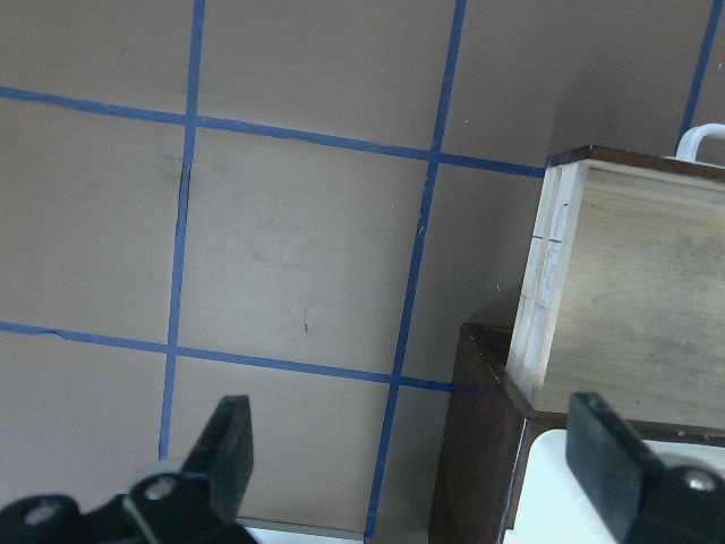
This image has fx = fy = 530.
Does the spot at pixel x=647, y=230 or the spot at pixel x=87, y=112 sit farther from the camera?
the spot at pixel x=87, y=112

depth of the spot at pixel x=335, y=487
591mm

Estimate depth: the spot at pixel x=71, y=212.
526mm

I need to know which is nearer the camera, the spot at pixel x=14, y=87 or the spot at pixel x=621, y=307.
the spot at pixel x=621, y=307

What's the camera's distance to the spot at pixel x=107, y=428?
573mm

